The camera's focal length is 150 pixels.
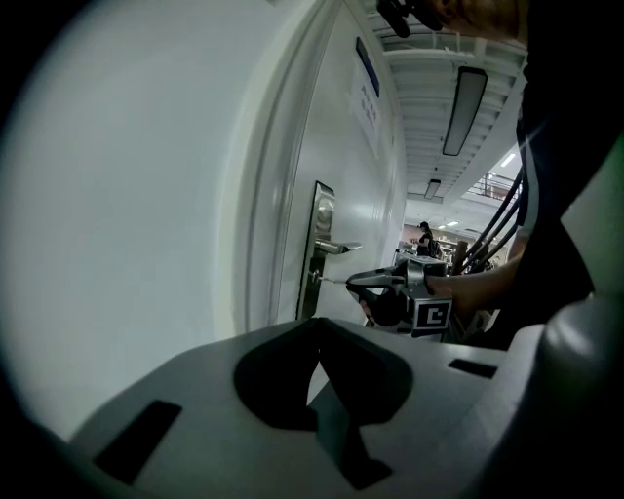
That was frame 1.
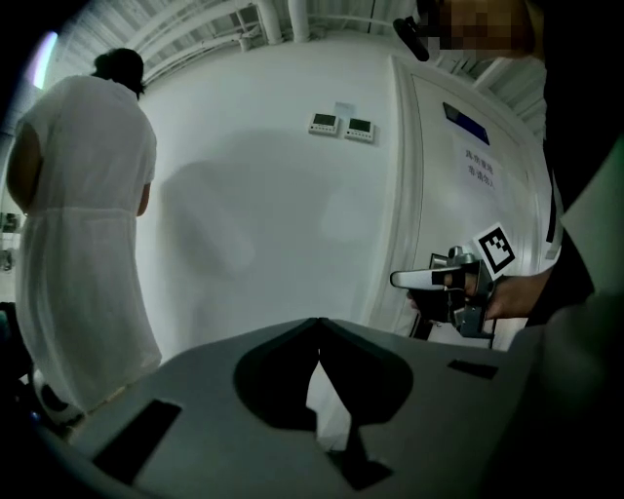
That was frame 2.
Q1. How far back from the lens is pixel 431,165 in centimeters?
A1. 37

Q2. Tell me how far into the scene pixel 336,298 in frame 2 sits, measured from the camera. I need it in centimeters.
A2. 39

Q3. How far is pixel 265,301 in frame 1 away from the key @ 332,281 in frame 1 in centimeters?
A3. 25

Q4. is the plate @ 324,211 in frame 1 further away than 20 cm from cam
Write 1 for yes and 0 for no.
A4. 1

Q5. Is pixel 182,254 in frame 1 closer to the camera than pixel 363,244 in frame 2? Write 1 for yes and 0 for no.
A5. 1

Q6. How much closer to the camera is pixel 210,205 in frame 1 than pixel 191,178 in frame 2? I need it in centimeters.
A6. 28

